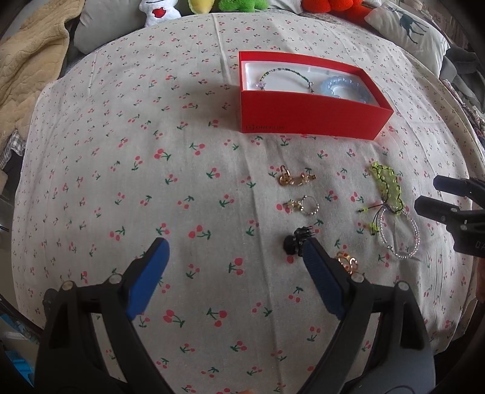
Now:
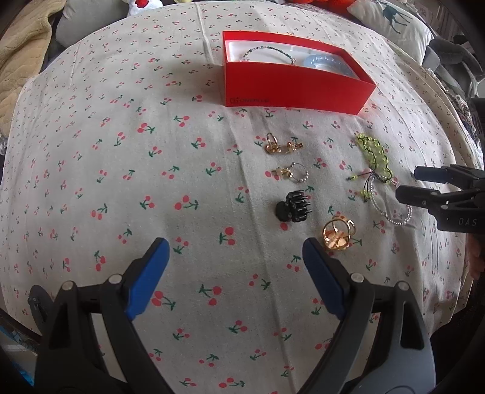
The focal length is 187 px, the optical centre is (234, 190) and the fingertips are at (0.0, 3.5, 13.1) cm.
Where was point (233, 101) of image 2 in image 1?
[249, 128]
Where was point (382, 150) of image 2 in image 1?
[396, 179]
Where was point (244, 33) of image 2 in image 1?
[261, 53]
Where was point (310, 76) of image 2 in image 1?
[327, 103]
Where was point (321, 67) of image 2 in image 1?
[339, 91]
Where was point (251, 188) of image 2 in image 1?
[261, 222]
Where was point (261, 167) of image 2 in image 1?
[272, 200]
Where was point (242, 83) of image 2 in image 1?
[258, 111]
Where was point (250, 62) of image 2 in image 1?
[266, 91]
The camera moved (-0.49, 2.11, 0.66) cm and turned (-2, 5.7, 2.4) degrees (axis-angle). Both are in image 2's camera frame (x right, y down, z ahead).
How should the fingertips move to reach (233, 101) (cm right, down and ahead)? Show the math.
Match in image 1: (249, 128)
Lens distortion: too large to triangulate
Depth: about 18.0 cm
Right of the camera: about -0.1 cm
Down from the camera: about -9.3 cm
Offset = (right, down, depth) - fingertips = (-0.1, -9.3, 18.0) - (0.0, 3.5, 13.1) = (-0.1, -12.8, 4.9) cm
If I closed now, would that point be between the fingertips? no
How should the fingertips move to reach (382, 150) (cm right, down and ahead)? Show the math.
Match in image 1: (396, 179)
Lens distortion: too large to triangulate
Depth: about 16.8 cm
Right of the camera: about 17.8 cm
Down from the camera: about -4.8 cm
Offset = (right, down, depth) - fingertips = (17.8, -4.8, 16.8) - (0.0, 3.5, 13.1) = (17.8, -8.3, 3.7) cm
If I closed now, would that point be between the fingertips? no
